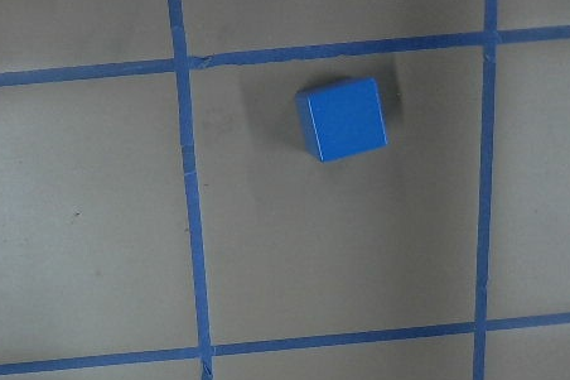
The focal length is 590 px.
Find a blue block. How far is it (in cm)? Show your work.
Pixel: (339, 114)
Endpoints: (333, 83), (351, 154)
Apparent size = √((351 - 333)² + (154 - 83)²) = 73 px
Real size ≈ 5.1 cm
Depth = focal length × real size / apparent size = 590 × 5.1 / 73 = 41.2 cm
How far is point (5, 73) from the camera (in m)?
0.443
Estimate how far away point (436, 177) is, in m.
0.473
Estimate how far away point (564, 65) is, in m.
0.455
